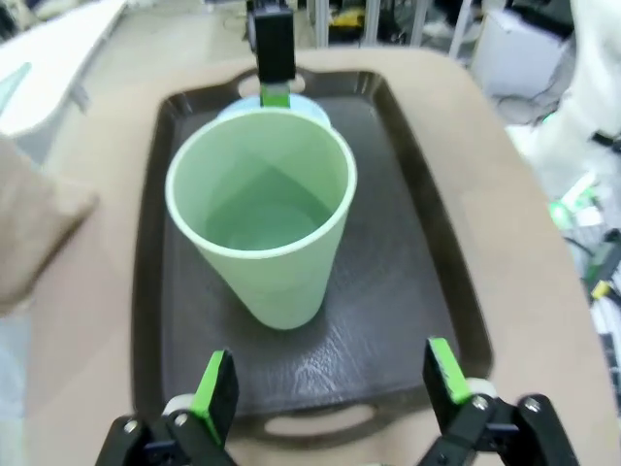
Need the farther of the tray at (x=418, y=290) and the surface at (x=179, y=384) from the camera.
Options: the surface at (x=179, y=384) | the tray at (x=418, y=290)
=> the tray at (x=418, y=290)
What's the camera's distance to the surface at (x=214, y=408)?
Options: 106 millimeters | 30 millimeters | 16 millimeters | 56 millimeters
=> 106 millimeters
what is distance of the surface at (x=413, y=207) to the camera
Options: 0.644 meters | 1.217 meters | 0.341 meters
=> 0.341 meters
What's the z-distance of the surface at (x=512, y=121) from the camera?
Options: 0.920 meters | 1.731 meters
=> 1.731 meters
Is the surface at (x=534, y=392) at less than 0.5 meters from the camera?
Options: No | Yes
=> Yes
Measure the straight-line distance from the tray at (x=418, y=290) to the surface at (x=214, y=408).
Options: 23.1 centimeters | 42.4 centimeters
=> 23.1 centimeters
